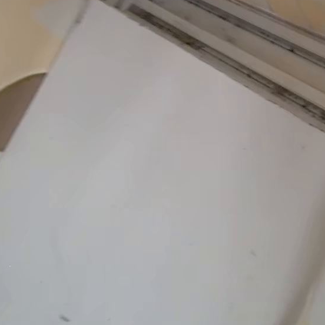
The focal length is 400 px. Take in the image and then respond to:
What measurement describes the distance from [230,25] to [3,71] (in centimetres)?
25.5

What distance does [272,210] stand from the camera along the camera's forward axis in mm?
250

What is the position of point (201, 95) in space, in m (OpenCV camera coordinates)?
(0.033, -0.049, 0.321)

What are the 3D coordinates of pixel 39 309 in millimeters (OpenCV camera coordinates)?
(-94, 116, 385)

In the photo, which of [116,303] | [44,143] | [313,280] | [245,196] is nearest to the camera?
[313,280]

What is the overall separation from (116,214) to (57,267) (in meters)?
0.07

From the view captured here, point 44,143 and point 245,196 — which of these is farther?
point 44,143

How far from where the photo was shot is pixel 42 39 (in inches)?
19.86

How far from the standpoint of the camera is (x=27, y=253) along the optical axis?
0.42 metres

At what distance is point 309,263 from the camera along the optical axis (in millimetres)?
222

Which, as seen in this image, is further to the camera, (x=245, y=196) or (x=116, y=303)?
(x=116, y=303)

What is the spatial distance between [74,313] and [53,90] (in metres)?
0.21

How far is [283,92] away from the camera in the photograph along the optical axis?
29.9cm

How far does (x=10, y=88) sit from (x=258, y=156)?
33.4cm

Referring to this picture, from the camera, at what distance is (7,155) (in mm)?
491

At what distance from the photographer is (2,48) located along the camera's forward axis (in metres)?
0.50

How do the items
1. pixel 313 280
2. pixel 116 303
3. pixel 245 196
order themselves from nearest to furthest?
pixel 313 280 < pixel 245 196 < pixel 116 303

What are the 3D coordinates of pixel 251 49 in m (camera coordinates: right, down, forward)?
(0.080, -0.095, 0.354)

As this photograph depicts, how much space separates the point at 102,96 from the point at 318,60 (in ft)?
0.66

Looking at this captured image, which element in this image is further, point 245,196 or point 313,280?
point 245,196

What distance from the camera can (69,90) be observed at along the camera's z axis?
44.6 cm

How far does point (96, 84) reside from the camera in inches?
16.47

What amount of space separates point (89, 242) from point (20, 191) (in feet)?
0.39
